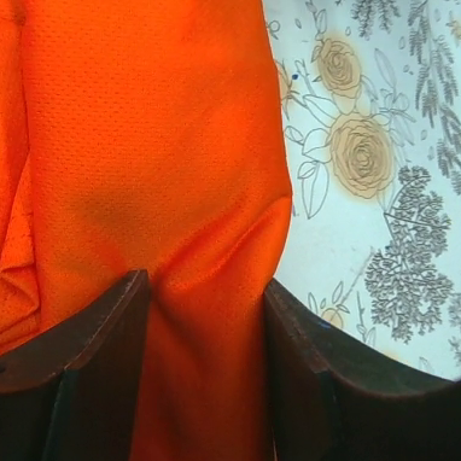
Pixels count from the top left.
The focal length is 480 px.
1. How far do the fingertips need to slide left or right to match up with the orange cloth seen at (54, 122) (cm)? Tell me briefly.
Should be 3.7 centimeters left.
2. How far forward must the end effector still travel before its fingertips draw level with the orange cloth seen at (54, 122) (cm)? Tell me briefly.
About 1.7 centimeters.
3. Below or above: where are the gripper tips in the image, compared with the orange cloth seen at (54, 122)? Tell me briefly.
The gripper tips appear below the orange cloth seen at (54, 122) in the image.
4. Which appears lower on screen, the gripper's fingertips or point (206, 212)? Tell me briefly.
The gripper's fingertips are lower in the picture.
